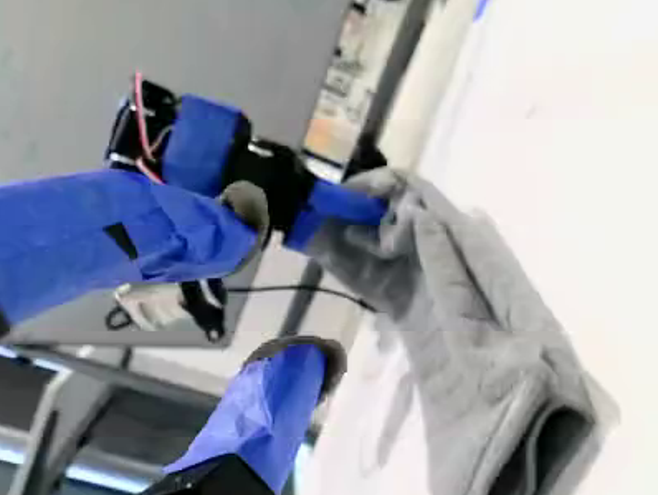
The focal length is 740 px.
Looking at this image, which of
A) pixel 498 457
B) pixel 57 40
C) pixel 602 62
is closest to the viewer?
pixel 498 457

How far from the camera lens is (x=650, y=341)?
221 millimetres

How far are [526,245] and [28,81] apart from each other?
46.3 cm

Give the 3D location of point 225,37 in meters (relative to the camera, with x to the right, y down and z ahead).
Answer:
(-0.084, -0.171, 0.623)

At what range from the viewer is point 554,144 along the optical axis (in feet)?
1.10

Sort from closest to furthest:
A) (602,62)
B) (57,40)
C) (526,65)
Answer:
(602,62) < (526,65) < (57,40)

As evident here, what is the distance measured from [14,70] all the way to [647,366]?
561mm

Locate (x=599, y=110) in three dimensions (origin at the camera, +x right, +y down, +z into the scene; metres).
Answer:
(0.110, -0.056, 0.302)

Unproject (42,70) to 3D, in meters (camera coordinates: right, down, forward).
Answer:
(-0.229, -0.141, 0.624)

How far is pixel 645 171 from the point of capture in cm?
25.4

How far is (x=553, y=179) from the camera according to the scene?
32.5 centimetres

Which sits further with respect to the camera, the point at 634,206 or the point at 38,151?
the point at 38,151

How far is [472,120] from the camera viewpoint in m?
0.48

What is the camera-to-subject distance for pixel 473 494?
9.65 inches

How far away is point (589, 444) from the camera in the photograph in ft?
0.76

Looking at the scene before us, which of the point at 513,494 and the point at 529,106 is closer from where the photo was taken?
the point at 513,494

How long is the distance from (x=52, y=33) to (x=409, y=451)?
1.441 feet

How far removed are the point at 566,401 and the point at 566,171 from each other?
4.54 inches

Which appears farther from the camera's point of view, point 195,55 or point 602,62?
point 195,55

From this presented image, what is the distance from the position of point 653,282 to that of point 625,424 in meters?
0.04

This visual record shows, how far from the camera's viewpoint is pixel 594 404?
9.38 inches

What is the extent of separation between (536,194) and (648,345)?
0.13 meters

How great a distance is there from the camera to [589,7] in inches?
13.71
